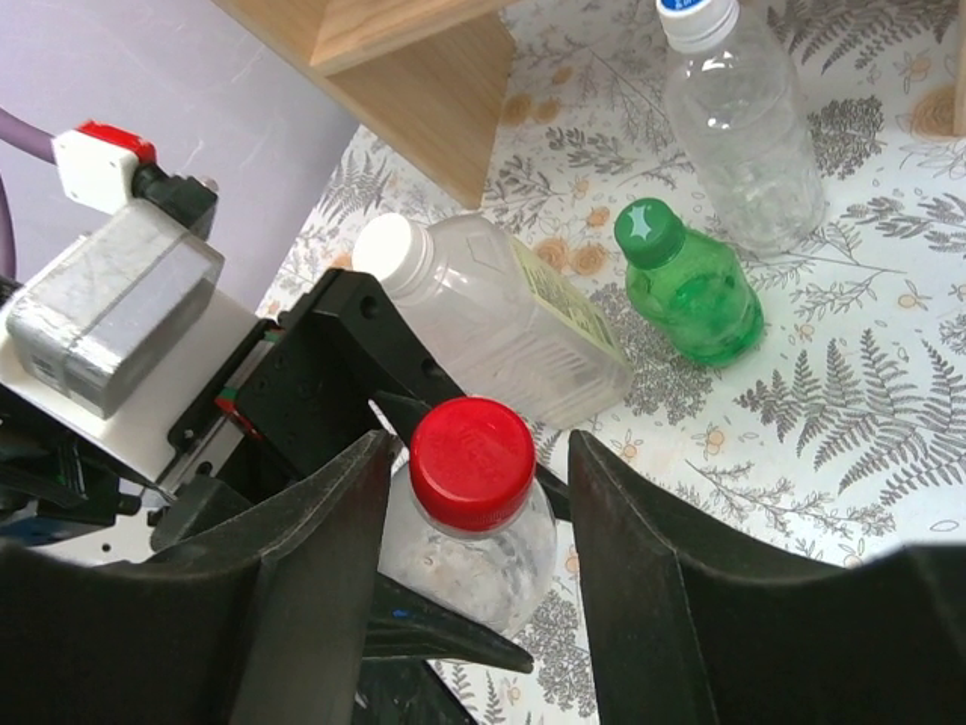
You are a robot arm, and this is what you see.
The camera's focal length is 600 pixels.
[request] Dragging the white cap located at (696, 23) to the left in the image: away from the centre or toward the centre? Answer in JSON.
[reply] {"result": "toward the centre"}
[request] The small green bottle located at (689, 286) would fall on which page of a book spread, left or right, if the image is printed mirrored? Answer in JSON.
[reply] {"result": "left"}
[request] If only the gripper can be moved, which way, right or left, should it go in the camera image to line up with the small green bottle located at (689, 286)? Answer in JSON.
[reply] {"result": "right"}
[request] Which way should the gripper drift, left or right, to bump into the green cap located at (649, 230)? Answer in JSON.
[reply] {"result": "right"}
